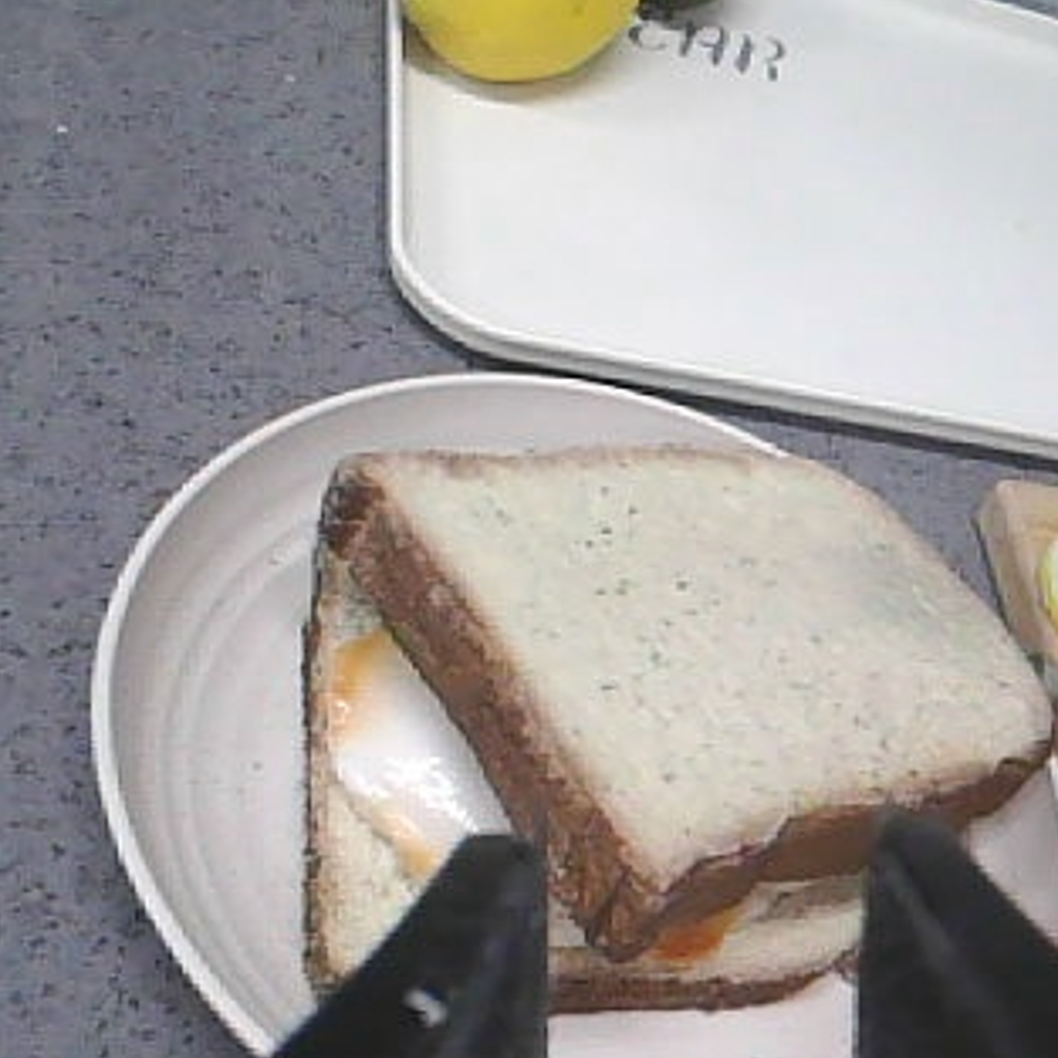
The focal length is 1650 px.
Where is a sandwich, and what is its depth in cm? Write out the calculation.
Pixel: (670, 664)
Endpoints: (305, 728), (1052, 728)
Size in pixels = 1052 − 305 = 747 px
Physical size ≈ 14.8 cm
Depth = focal length × physical size ÷ size in pixels = 1650 × 14.8 ÷ 747 = 32.7 cm
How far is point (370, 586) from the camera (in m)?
0.31
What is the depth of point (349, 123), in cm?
47.5
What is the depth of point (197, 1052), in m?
0.28
